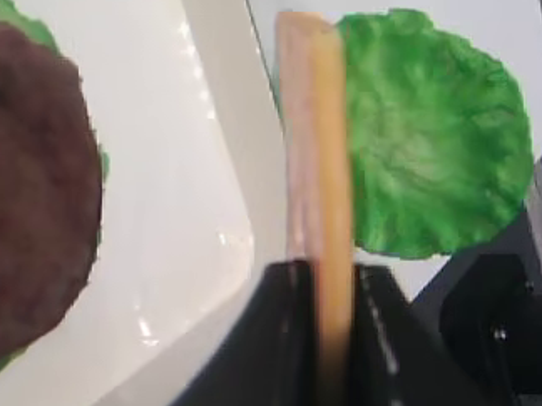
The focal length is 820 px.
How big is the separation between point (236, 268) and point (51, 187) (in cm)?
13.2

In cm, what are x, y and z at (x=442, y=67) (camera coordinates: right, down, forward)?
(7.2, -5.6, 33.6)

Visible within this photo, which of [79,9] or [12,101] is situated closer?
[12,101]

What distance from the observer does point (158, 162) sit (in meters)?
0.303

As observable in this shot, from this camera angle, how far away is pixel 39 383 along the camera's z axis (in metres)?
0.260

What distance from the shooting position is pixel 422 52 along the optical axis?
0.337m

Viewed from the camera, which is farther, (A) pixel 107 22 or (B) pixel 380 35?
(B) pixel 380 35

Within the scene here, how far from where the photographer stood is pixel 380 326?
97 mm

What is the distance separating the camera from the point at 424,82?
1.123 ft

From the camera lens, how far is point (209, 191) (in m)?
0.325

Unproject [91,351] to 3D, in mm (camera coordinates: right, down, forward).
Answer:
(-57, 47, 275)

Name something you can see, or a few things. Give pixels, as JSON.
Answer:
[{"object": "cheese", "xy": [317, 137]}]

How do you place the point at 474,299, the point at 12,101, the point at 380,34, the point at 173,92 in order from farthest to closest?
the point at 474,299 → the point at 380,34 → the point at 173,92 → the point at 12,101

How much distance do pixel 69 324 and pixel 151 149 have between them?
6.9 centimetres

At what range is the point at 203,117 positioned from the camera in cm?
32.4

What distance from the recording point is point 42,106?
0.696 feet

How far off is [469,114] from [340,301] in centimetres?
25.2

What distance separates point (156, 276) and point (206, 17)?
0.101 meters
